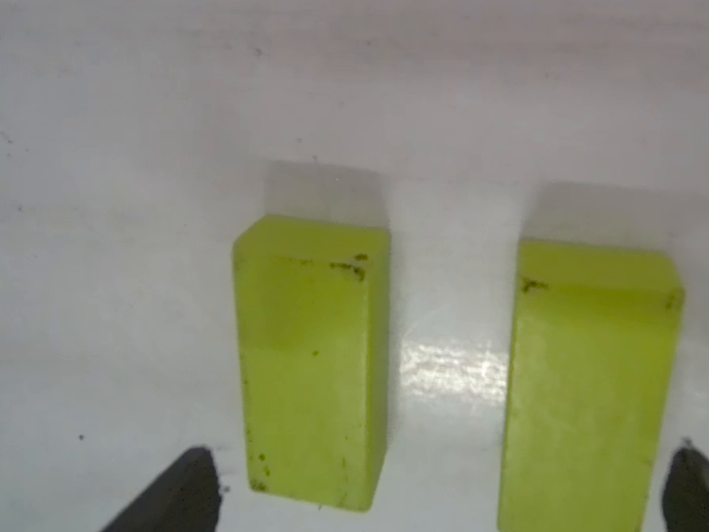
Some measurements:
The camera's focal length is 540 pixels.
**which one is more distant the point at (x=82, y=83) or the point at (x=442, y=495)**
The point at (x=442, y=495).

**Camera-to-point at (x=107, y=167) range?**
5 in.

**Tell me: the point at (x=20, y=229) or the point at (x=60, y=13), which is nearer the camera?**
The point at (x=60, y=13).

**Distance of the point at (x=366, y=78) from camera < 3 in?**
No.

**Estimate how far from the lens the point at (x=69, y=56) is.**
5 in.

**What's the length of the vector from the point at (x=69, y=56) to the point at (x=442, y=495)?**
5 in.

